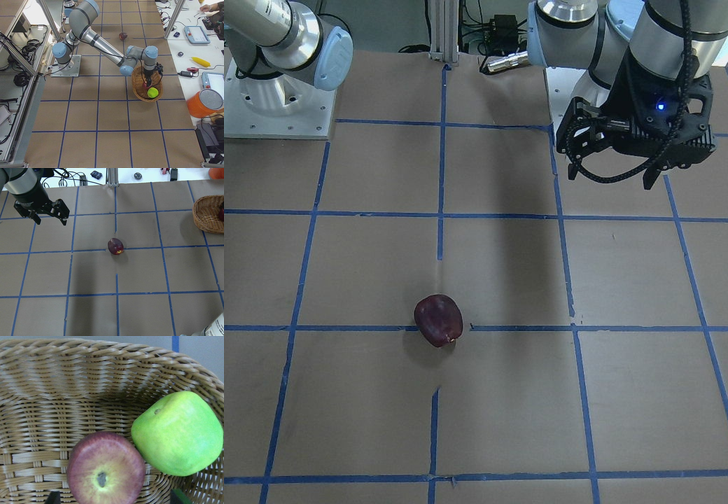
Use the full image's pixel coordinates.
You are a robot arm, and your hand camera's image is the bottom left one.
What's the horizontal offset of the yellow-green apple @ <177, 433> from the tool tip in this view? Measure in centimeters. Round it. right: 6
What is the fingertip distance to the red apple @ <106, 472>? Measure in centimeters. Round it. Just the number. 2
